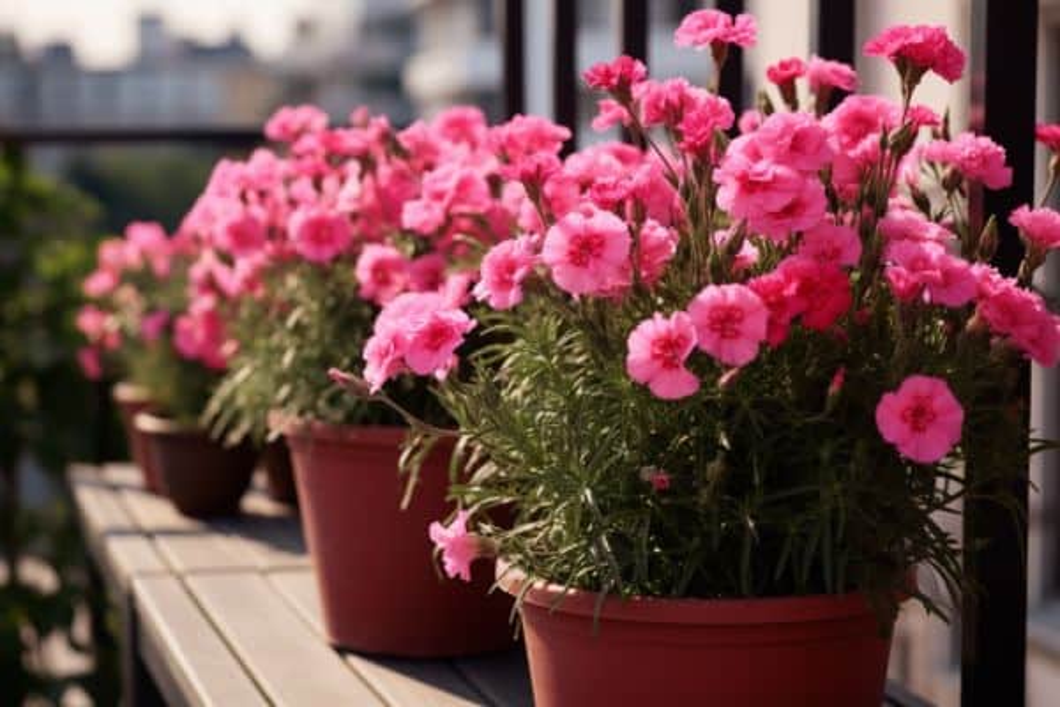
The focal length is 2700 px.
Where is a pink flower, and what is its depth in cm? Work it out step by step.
Location: (767, 191)
Endpoints: (721, 163), (817, 223)
Span in the image = sqrt((817 - 721)^2 + (223 - 163)^2) = 113 px
Physical span: about 5.5 cm
Depth = focal length * physical span / span in the image = 2700 * 5.5 / 113 = 131.4 cm
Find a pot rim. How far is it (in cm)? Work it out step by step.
Location: (681, 607)
Endpoints: (497, 582), (871, 614)
Span in the image = sqrt((871 - 497)^2 + (614 - 582)^2) = 375 px
Physical span: about 18.7 cm
Depth = focal length * physical span / span in the image = 2700 * 18.7 / 375 = 134.6 cm
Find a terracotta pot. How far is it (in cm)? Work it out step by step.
Location: (387, 548)
Endpoints: (310, 425), (453, 654)
Span in the image = sqrt((453 - 310)^2 + (654 - 425)^2) = 270 px
Physical span: about 17.0 cm
Depth = focal length * physical span / span in the image = 2700 * 17.0 / 270 = 170.0 cm
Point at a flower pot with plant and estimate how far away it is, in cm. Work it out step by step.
Location: (318, 324)
Endpoints: (308, 106), (393, 653)
Span in the image = sqrt((393 - 308)^2 + (653 - 106)^2) = 554 px
Physical span: about 36.2 cm
Depth = focal length * physical span / span in the image = 2700 * 36.2 / 554 = 176.4 cm
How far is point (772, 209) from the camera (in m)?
1.313
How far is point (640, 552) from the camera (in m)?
1.346
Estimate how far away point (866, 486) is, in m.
1.328
